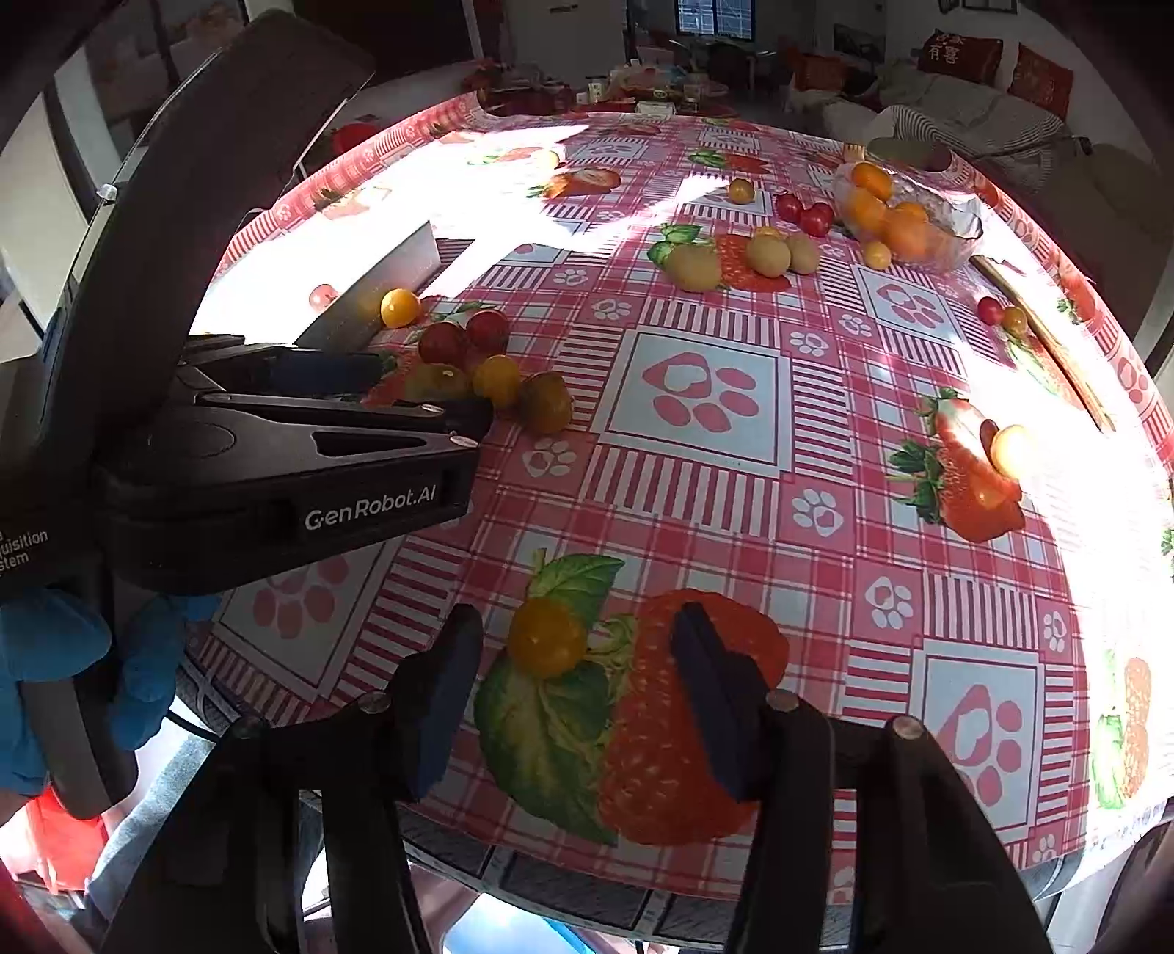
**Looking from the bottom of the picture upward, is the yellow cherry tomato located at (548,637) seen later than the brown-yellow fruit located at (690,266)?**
No.

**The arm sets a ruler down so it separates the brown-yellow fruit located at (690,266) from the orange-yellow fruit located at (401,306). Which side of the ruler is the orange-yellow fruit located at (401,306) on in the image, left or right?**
Left.

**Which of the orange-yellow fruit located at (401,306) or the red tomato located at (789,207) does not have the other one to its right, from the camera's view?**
The red tomato.

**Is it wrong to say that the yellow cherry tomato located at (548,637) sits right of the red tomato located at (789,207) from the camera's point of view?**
Yes.

